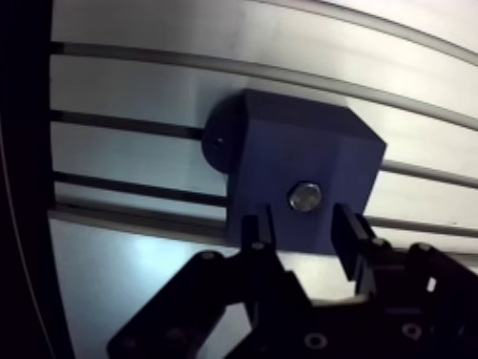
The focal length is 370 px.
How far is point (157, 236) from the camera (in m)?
0.274
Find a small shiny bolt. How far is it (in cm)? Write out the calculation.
Pixel: (306, 195)
Endpoints: (288, 197), (322, 197)
Size in the image = 322 - 288 = 34 px
True size: about 1.8 cm
Depth = focal length * true size / size in the image = 370 * 1.8 / 34 = 19.6 cm
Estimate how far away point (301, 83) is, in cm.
24.0
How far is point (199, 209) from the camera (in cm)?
27.8
